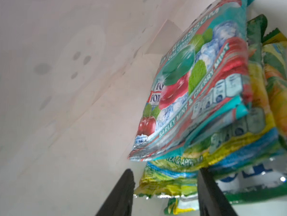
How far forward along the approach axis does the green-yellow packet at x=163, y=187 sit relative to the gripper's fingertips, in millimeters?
18 millimeters in the pointing direction.

